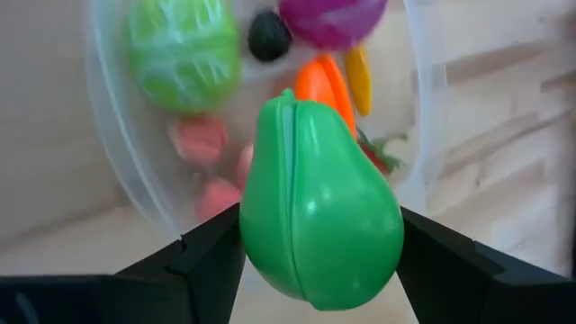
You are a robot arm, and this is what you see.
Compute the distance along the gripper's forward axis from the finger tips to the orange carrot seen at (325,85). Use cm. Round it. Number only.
7
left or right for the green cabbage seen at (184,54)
left
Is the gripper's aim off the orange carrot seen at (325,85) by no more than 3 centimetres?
No
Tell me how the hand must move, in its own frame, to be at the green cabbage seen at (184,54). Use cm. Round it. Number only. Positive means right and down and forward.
[-5, -6, 2]
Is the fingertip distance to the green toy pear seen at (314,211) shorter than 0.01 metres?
No
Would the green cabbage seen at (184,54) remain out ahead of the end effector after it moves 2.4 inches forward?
No
